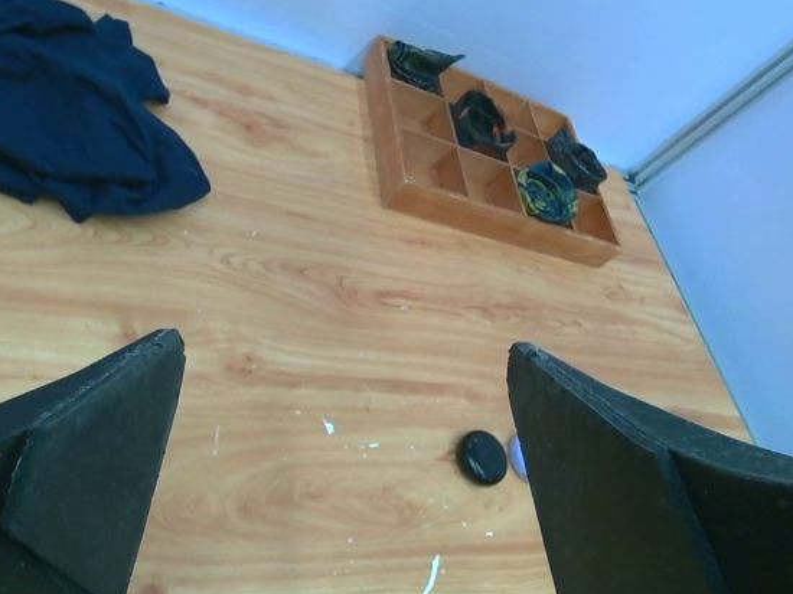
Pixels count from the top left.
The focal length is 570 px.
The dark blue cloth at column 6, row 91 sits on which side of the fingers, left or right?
Left.

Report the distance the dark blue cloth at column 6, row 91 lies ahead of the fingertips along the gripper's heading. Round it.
29 cm.

